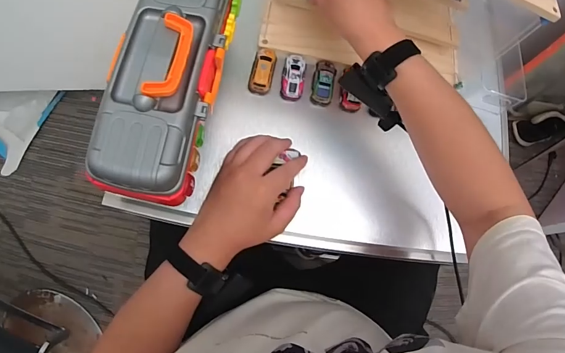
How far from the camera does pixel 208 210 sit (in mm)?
428

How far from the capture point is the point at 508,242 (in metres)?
0.29

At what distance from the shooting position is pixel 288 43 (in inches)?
20.79

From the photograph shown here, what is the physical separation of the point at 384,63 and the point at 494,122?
1.038ft

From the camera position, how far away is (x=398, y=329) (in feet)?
1.86

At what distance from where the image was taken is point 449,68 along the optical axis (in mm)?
555

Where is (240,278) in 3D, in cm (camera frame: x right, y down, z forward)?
(-5.1, 12.5, 44.9)

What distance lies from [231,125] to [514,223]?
36.0 centimetres

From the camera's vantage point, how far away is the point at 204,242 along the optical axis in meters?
0.41

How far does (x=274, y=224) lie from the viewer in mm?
431

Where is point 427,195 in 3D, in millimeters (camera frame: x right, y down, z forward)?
(210, 30, 523)

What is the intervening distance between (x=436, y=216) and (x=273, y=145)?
26.1 centimetres

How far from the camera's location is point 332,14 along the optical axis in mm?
396

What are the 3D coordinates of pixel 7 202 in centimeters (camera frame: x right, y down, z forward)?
(-95.3, 11.6, 106.5)

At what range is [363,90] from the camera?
429mm
